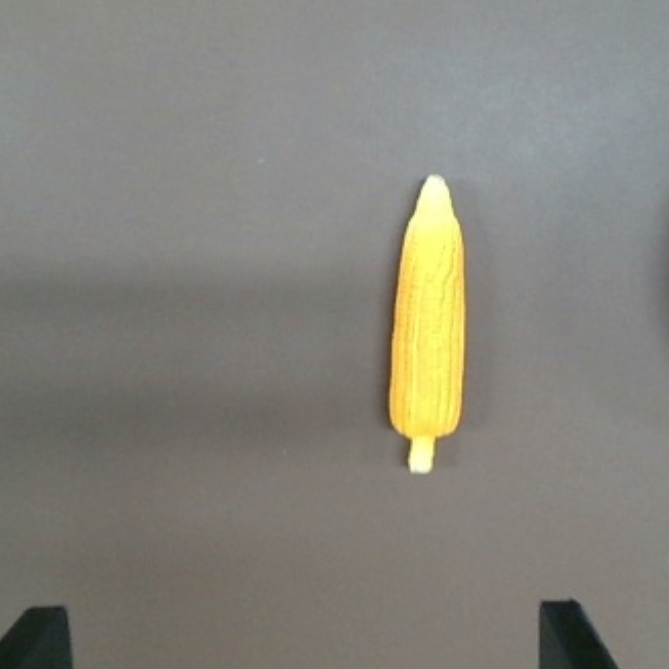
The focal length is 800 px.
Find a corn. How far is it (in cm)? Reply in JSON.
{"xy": [425, 392], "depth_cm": 53.7}
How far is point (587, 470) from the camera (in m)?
0.587
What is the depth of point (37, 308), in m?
0.590
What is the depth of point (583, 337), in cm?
57.1
